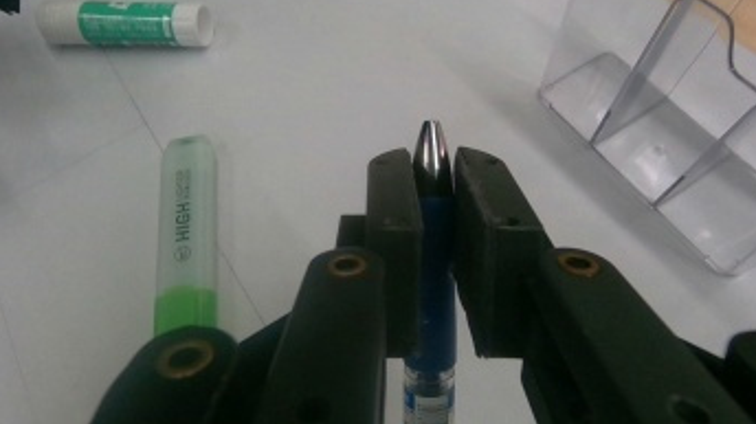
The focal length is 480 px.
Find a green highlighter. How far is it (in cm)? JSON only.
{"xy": [185, 299], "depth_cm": 19.7}
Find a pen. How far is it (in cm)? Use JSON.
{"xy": [431, 187], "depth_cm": 9.8}
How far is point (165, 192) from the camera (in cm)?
22.4
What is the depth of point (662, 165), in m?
0.205
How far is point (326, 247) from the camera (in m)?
0.222
